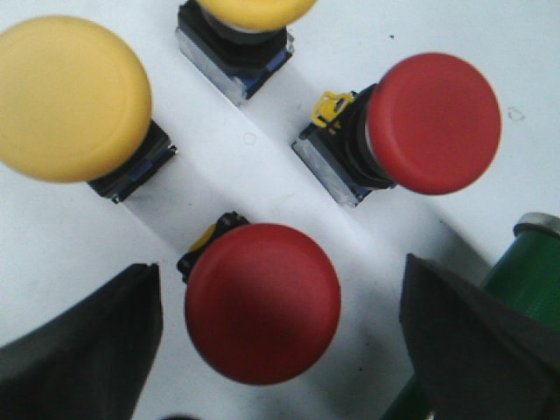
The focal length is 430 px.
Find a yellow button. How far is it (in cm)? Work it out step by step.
Position in the image: (71, 99)
Edge pixels: (76, 17), (76, 181)
Apparent span = 181 − 17 = 164 px
Actual span ≈ 3.7 cm
Distance = focal length × actual span / apparent span = 430 × 3.7 / 164 = 9.7 cm
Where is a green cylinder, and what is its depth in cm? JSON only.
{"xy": [525, 280], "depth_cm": 12.8}
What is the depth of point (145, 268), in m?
0.108
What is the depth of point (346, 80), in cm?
19.2
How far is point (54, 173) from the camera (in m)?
0.097
